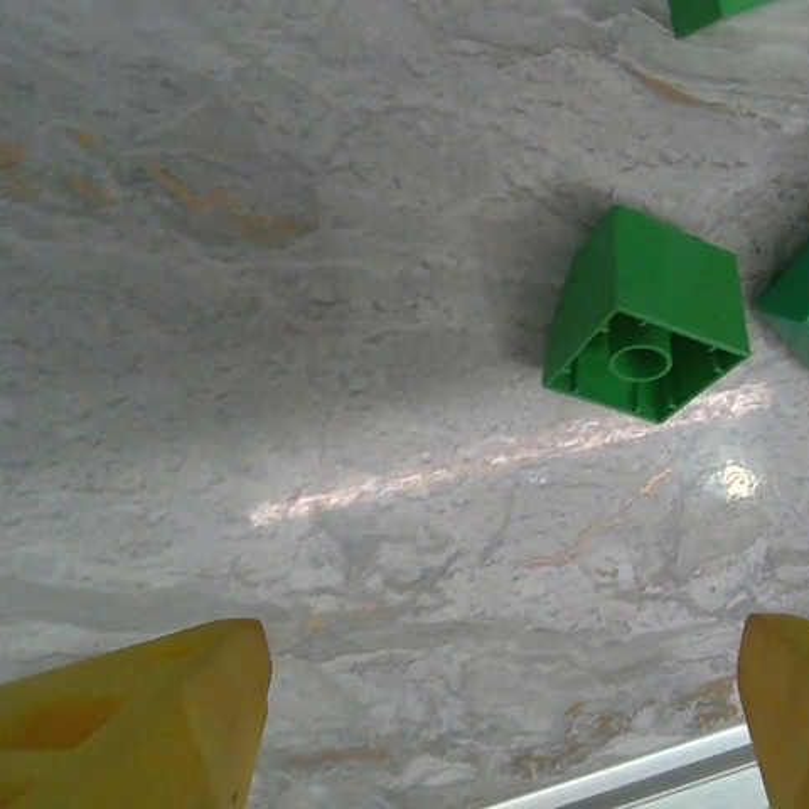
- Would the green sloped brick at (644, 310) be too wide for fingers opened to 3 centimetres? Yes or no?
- Yes
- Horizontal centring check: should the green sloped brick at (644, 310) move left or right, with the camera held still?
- Left
